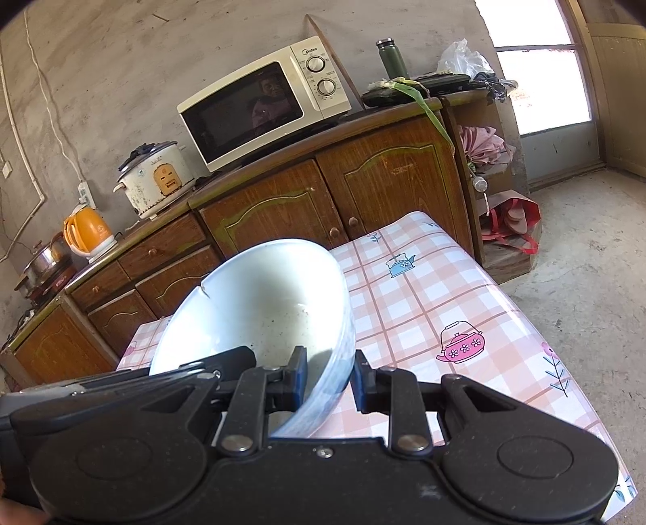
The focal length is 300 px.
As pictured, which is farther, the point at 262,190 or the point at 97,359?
the point at 97,359

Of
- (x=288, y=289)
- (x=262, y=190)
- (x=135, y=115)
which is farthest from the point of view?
(x=135, y=115)

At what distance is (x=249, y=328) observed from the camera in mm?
180

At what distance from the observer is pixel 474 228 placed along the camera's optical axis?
0.88 m

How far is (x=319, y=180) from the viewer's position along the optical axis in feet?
2.54

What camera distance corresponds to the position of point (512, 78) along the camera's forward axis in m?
1.10

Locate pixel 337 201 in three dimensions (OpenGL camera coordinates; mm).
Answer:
(38, 226, -807)

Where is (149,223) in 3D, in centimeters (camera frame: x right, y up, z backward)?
(-59.0, 20.4, -88.2)

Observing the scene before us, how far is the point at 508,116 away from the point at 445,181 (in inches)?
29.87

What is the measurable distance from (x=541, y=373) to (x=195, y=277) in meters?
0.96

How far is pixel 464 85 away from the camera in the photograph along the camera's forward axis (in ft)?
2.17

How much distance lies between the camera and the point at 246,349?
0.16 meters

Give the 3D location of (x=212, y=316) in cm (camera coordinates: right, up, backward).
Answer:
(-6.9, -2.0, -17.6)

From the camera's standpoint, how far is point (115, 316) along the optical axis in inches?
39.46

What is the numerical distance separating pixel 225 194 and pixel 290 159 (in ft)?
0.68

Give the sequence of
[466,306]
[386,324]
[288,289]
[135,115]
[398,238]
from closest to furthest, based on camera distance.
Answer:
1. [288,289]
2. [466,306]
3. [386,324]
4. [398,238]
5. [135,115]

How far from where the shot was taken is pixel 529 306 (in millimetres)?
848

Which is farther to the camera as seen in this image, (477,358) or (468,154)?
(468,154)

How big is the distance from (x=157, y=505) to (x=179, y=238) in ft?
3.10

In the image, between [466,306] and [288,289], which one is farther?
[466,306]

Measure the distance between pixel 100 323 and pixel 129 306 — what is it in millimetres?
236

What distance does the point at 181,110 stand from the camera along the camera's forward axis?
2.327 feet

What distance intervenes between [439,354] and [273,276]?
0.919 feet
